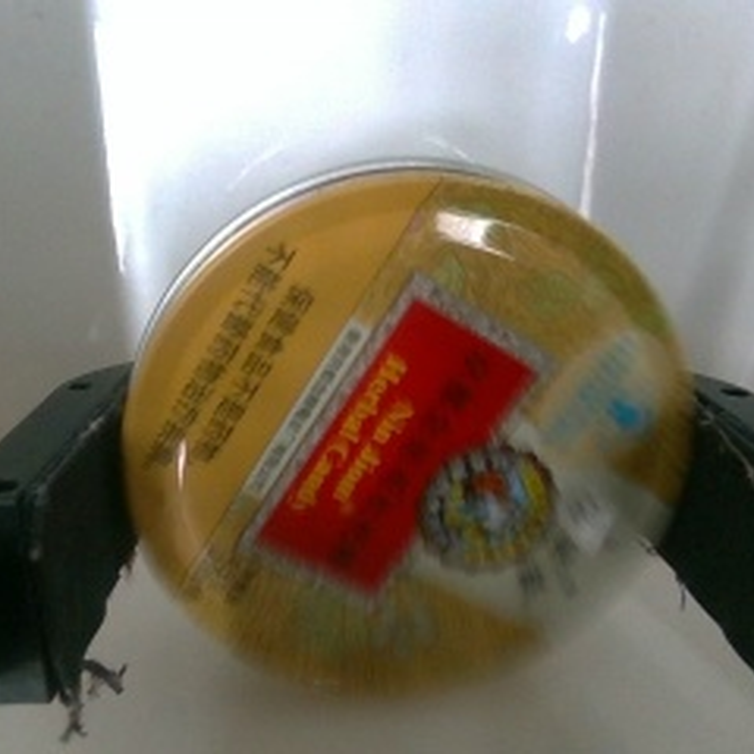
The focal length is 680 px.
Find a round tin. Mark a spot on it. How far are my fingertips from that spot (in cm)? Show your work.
Where the fingertips would meet: pixel (379, 429), depth ≈ 11.2 cm
Round tin: pixel (406, 419), depth ≈ 6.8 cm
Ahead = object depth - fingertip depth = 6.8 - 11.2 = -4.4 cm
Right of the fingertips ≈ -0.1 cm
Down from the fingertips ≈ -0.4 cm
Total distance = √(ahead² + right² + down²) = √((-4.4)² + (-0.1)² + (-0.4)²) = 4.4 cm
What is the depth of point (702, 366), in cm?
13.1
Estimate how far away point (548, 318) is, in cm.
6.5
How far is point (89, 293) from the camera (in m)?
0.119
